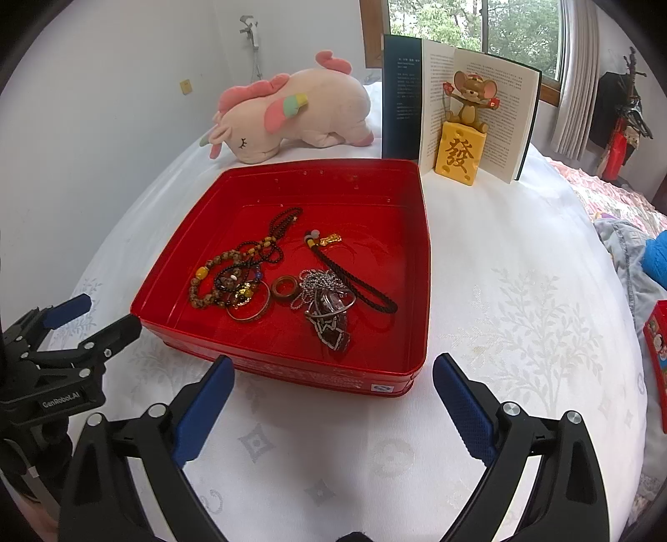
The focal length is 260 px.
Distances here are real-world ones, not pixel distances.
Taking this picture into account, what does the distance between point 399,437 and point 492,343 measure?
113 millimetres

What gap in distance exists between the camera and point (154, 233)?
0.360 meters

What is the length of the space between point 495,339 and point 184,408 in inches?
9.07

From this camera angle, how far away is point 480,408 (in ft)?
0.225

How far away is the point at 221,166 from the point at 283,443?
0.503m

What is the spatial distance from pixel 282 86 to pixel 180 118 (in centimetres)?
120.4

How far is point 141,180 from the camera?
3.055ft

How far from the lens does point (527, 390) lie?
0.159 metres

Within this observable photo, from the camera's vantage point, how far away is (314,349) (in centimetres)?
21.3

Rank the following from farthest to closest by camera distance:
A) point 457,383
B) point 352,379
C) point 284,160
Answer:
point 284,160, point 352,379, point 457,383

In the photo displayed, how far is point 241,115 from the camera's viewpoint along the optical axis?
340 millimetres

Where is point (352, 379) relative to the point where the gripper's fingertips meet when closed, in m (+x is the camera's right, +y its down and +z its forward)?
(0.010, 0.022, 0.019)

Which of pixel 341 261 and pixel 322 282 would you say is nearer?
pixel 322 282

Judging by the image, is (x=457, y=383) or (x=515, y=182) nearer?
(x=457, y=383)

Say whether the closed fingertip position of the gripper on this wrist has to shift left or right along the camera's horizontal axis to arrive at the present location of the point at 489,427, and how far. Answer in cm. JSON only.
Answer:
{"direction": "right", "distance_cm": 4.8}

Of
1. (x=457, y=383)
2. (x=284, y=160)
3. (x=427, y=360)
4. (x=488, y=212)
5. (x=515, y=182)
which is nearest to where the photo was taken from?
(x=457, y=383)

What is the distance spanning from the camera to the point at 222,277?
0.837ft

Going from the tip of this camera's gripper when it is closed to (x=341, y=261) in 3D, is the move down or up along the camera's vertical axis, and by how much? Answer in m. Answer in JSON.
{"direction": "up", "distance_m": 0.059}

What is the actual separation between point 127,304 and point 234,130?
0.325 meters

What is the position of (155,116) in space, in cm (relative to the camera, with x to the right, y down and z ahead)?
(-91.9, -86.0, 86.0)

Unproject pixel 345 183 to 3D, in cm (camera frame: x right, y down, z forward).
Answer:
(1.4, -12.1, 29.4)

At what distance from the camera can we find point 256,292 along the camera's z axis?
25.4 cm

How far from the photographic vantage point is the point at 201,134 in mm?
1230

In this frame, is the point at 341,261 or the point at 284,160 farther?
the point at 284,160

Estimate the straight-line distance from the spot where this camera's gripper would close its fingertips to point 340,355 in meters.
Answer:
0.081

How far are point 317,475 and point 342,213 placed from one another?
28.1 cm

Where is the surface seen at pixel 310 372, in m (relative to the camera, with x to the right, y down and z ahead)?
(-0.015, 0.056, 0.154)
